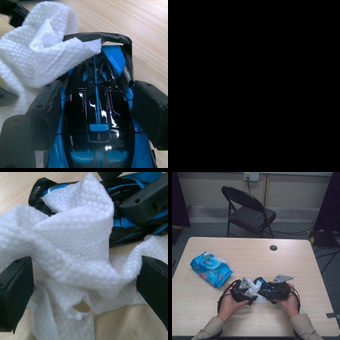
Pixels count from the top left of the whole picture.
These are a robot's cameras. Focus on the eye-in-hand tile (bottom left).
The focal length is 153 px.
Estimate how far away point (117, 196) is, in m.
0.116
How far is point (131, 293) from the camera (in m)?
0.096
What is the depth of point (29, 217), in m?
0.079
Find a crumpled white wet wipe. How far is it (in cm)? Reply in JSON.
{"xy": [69, 252], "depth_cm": 8.0}
